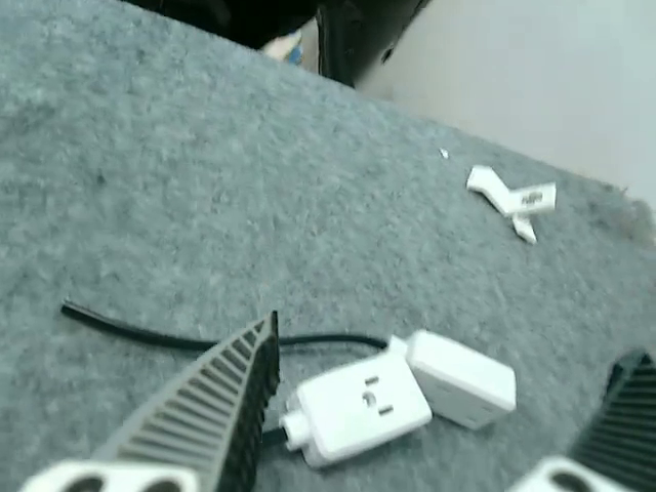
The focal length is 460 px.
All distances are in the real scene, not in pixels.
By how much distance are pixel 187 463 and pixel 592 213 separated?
45.7cm

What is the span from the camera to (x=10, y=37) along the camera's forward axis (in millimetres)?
225

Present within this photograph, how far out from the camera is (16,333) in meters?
0.147

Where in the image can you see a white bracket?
[513, 195]

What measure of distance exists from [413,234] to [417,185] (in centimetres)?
5.4

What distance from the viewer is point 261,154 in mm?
262

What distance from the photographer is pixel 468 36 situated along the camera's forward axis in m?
0.767

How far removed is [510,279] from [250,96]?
0.204 meters

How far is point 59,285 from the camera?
0.535 feet

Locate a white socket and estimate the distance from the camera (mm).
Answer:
(359, 405), 166 mm

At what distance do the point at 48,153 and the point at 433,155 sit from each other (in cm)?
26.1

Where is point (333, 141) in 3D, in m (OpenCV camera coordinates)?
(0.005, -0.069, 0.305)

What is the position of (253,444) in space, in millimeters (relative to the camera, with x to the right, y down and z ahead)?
(-15, 42, 98)

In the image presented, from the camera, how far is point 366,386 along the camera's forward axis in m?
0.171

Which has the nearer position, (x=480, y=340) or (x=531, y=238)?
(x=480, y=340)

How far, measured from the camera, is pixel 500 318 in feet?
0.885

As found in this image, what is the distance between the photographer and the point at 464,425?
0.204 meters

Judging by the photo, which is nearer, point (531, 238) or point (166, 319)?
point (166, 319)

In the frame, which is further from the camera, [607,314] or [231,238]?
[607,314]
